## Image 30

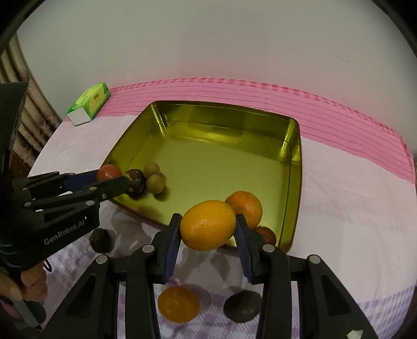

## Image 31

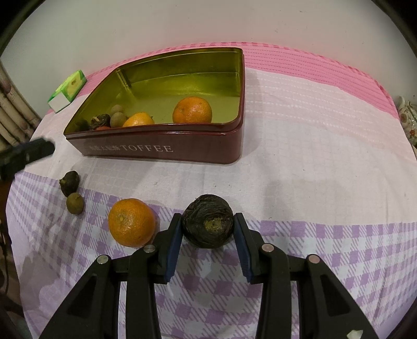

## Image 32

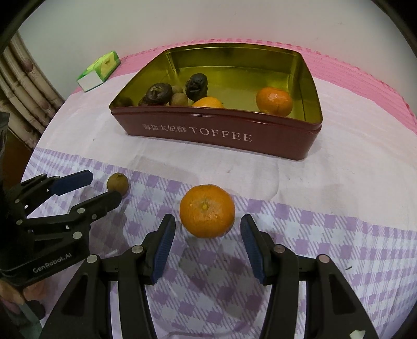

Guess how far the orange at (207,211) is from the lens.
0.108m.

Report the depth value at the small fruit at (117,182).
0.145m.

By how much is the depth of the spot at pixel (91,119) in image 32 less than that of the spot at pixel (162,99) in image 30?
0.077m.

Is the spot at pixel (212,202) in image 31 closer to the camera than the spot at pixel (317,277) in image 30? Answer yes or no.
No.

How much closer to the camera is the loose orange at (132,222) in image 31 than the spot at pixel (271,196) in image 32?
0.027m.

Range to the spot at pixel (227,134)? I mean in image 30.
0.244m.

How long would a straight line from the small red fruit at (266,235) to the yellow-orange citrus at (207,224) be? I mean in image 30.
0.073m.

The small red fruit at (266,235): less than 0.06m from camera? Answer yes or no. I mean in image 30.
No.

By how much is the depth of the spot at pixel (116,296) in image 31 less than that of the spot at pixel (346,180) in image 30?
0.125m.

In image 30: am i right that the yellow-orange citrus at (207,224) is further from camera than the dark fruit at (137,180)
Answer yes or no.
No.

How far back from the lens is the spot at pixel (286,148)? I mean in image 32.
0.135m.

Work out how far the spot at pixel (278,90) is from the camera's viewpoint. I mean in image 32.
0.143m.

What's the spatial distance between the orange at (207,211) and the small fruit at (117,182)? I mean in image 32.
0.100m.

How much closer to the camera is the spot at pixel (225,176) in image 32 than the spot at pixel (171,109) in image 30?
0.093m.

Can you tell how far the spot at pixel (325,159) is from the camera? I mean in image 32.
0.137m.

